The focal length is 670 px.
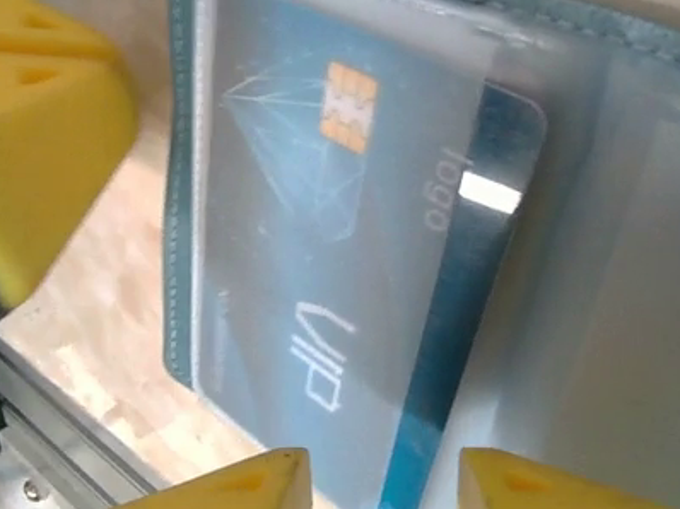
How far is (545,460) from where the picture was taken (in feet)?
0.319

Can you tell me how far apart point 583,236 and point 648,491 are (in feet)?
0.123

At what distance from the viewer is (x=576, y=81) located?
2.82 inches

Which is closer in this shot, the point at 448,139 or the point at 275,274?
the point at 448,139

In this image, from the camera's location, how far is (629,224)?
7.6 centimetres

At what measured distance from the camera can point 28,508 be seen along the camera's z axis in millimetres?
339

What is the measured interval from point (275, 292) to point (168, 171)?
35 mm

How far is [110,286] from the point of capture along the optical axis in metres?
0.183

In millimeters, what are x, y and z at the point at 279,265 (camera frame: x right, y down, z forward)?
(-10, 2, 114)

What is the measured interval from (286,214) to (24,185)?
1.56 inches

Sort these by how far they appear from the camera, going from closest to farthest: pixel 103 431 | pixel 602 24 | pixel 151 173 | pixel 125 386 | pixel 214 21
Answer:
pixel 602 24, pixel 214 21, pixel 151 173, pixel 125 386, pixel 103 431

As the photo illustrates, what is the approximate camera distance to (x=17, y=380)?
27.3 centimetres

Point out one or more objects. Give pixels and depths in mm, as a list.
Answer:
- card (313, 253): 107 mm

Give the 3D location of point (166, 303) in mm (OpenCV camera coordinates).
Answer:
(-37, 10, 148)

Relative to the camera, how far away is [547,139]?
0.248 feet

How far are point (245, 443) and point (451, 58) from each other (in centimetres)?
11.8

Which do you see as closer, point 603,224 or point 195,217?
point 603,224

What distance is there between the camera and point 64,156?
10.9 cm
